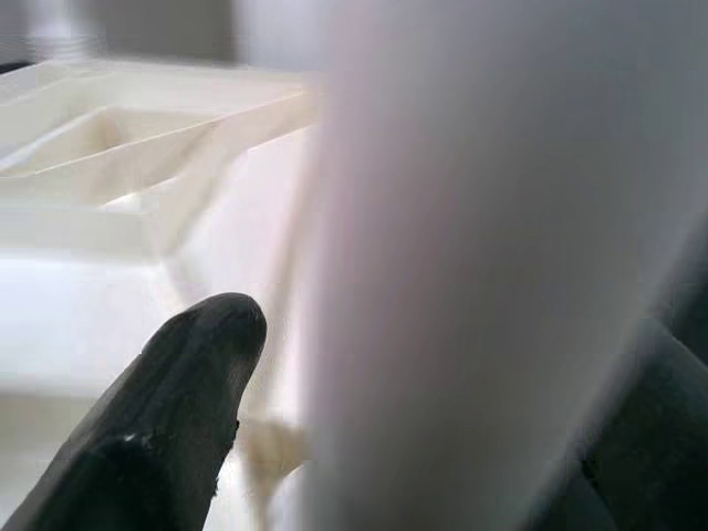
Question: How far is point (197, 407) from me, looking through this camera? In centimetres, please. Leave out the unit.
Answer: 6.3

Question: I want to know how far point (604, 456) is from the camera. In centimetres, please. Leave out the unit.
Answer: 6.6

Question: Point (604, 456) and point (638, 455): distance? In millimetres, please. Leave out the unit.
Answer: 5

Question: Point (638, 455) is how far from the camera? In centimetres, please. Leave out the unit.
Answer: 6.2

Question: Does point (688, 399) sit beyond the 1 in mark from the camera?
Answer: yes

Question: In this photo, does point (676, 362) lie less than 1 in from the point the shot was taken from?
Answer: no

